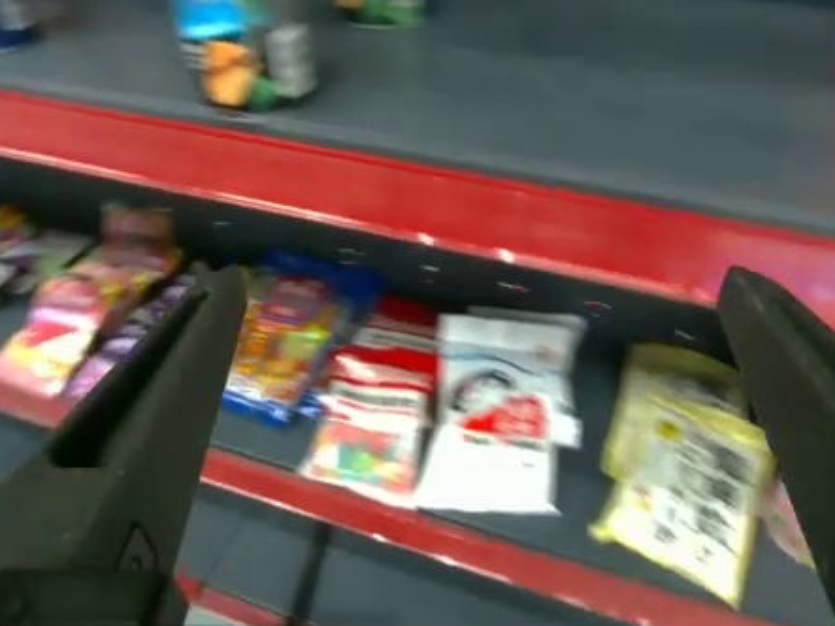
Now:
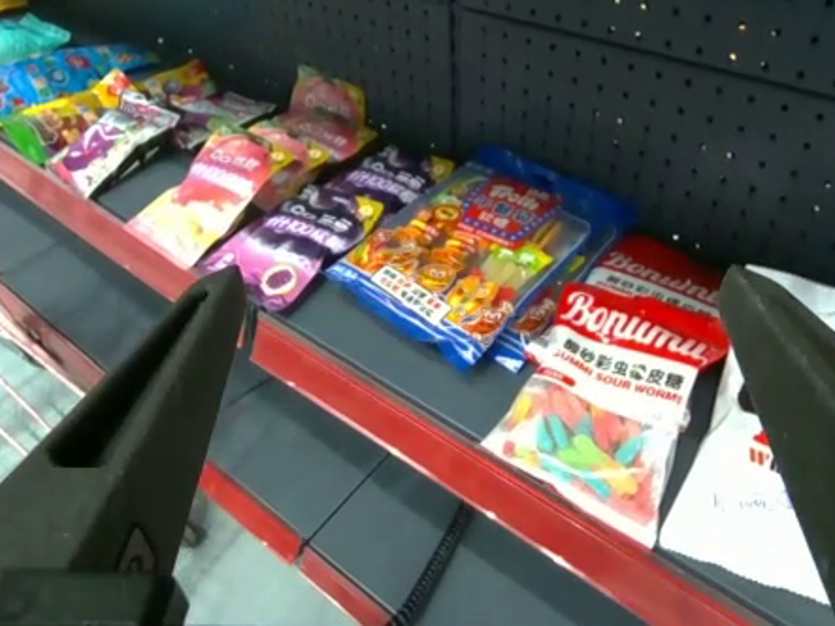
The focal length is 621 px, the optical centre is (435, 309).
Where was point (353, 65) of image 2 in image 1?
[154, 191]
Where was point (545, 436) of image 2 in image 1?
[338, 457]
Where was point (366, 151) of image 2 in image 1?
[180, 269]
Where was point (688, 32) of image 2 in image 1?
hidden
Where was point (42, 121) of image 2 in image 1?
out of view
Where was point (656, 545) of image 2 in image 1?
[417, 507]
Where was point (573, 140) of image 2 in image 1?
[331, 238]
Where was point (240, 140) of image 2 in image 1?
[72, 281]
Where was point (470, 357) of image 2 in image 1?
[282, 417]
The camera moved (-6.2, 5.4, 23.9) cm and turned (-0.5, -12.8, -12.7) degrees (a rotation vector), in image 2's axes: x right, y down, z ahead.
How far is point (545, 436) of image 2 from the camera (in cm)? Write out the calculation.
Match in image 1: (338, 457)
Lens distortion: small
With the camera's turn undone = (338, 457) rotated by (0.5, 12.8, 12.7) degrees = (447, 440)
Parallax in x = 447 - 545 = -98 px
Pixels from centre = 447 - 435 = 12 px
Depth = (focal length * move right - pixels from centre * move ahead) / parallax = (621 * (-6.2) - 12 * 23.9) / (-98) = (-3850.2 - 286.8) / (-98) = -4137 / (-98) = 42.2 cm
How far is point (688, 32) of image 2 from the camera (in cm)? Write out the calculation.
Match in image 1: hidden, so can't triangulate
Depth ≈ 47.9 cm
